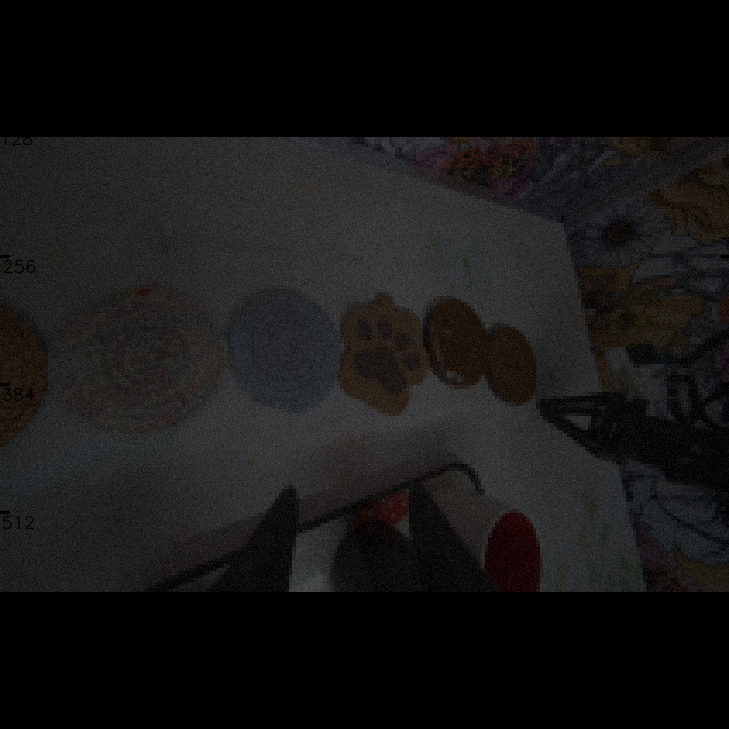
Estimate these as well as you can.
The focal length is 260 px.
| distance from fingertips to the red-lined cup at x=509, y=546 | 0.255 m. |
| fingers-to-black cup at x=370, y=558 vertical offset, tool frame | Down by 0.142 m. |
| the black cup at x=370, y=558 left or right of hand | Right. |
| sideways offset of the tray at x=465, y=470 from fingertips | Right by 0.131 m. |
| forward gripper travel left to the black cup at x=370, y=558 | 0.055 m. |
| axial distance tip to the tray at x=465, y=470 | 0.148 m. |
